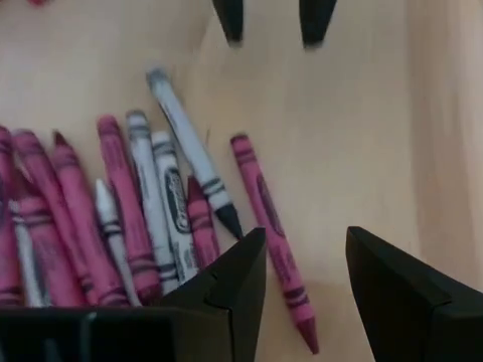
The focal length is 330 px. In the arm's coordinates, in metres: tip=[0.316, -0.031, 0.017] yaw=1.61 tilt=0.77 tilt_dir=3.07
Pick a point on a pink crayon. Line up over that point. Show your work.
Pink crayon: at (289, 278)
Going straight down, the gripper lands at: (299, 253)
Gap right in the image ≈ -0.004 m
Gap up in the image ≈ -0.010 m
Image right, in the arm's axes = (cos(yaw), sin(yaw)) = (cos(1.61), sin(1.61)) = (-0.039, 0.999)
Image up, in the arm's axes = (-sin(yaw), cos(yaw)) = (-0.999, -0.039)
Move = gap right · image right + gap up · image up = -0.004 · (-0.039, 0.999) + (-0.010) · (-0.999, -0.039) = (0.010, -0.004) m
Target = tip + move = (0.316, -0.031) + (0.010, -0.004) = (0.326, -0.035) m
Distance to move = √(0.010² + (-0.004)²) = 0.011 m
Lined up before the move (within 0.02 m)? 0.011 < 0.02, so yes
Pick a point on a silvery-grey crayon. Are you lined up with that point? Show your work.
Silvery-grey crayon: at (213, 187)
Going straight down, the gripper lands at: (299, 253)
Gap right in the image ≈ -0.036 m
Gap up in the image ≈ 0.024 m
Image right, in the arm's axes = (cos(yaw), sin(yaw)) = (cos(1.61), sin(1.61)) = (-0.039, 0.999)
Image up, in the arm's axes = (-sin(yaw), cos(yaw)) = (-0.999, -0.039)
Move = gap right · image right + gap up · image up = -0.036 · (-0.039, 0.999) + 0.024 · (-0.999, -0.039) = (-0.023, -0.037) m
Target = tip + move = (0.316, -0.031) + (-0.023, -0.037) = (0.293, -0.068) m
Distance to move = √((-0.023)² + (-0.037)²) = 0.044 m
Lined up (within 0.02 m)? 0.044 ≥ 0.02, so no
